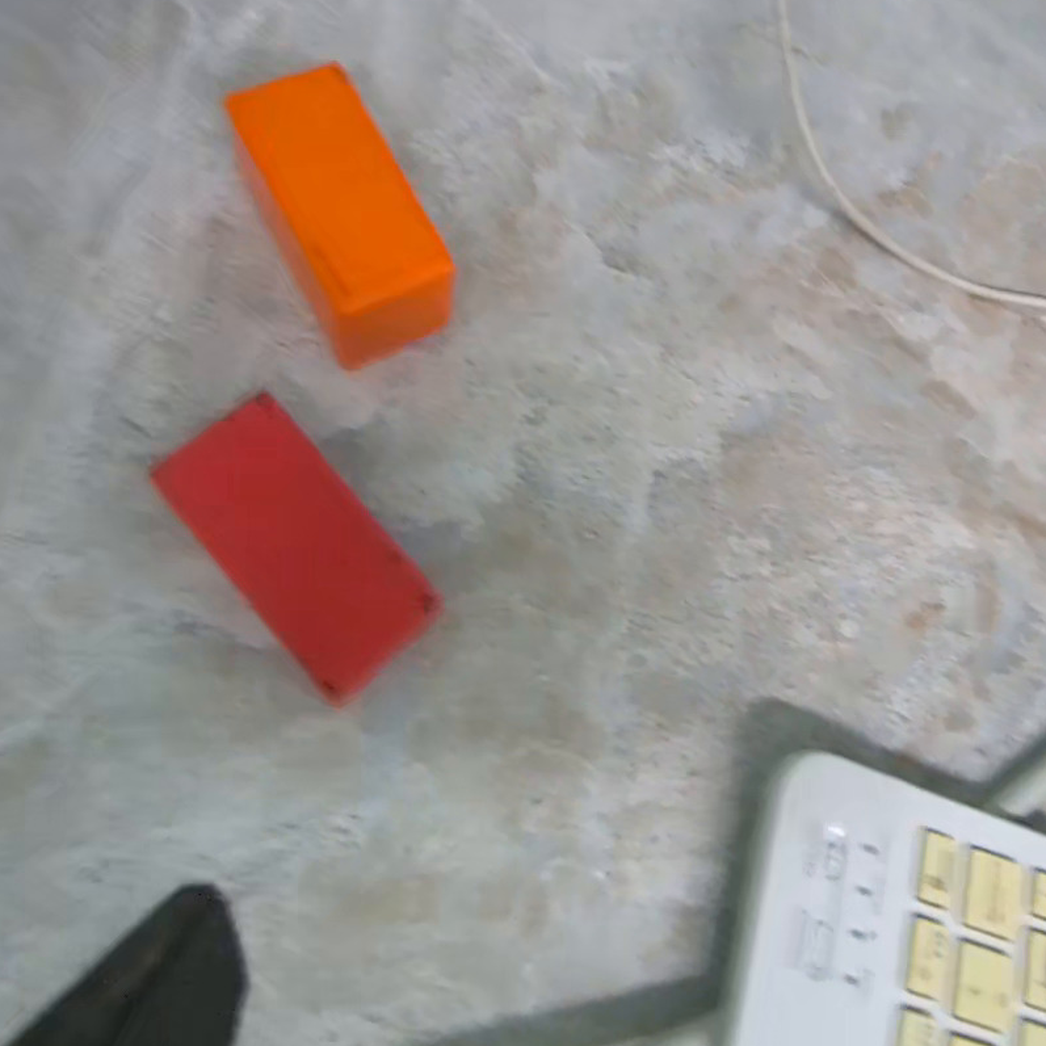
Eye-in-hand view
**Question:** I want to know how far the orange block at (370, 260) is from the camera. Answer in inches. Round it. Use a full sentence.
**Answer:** From where the picture was taken, the orange block at (370, 260) is about 8 inches away.

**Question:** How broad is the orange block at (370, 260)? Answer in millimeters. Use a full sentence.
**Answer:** The span of the orange block at (370, 260) from edge to edge is 31 millimeters.

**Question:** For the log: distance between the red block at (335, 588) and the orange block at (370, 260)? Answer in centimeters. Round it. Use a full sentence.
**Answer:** Going straight from the red block at (335, 588) to the orange block at (370, 260) covers 7 centimeters.

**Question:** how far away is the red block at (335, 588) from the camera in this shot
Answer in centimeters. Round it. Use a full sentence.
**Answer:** Relative to the camera, the red block at (335, 588) sits at a depth of 18 centimeters.

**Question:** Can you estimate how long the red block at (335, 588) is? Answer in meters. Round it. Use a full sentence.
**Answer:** The maximum extent of the red block at (335, 588) is roughly 0.06 meters.

